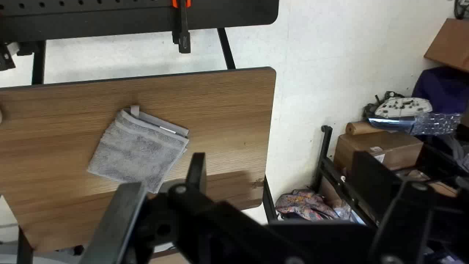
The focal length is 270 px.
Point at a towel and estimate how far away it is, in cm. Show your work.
Position in the image: (144, 142)
Edges: (103, 134), (172, 166)
Apparent size = √((172 - 103)² + (166 - 134)²) = 76 px
True size ≈ 16.8 cm
Depth = focal length × true size / apparent size = 270 × 16.8 / 76 = 59.7 cm
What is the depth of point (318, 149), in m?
1.736
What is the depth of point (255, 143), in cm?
70.6
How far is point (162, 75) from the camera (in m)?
0.560
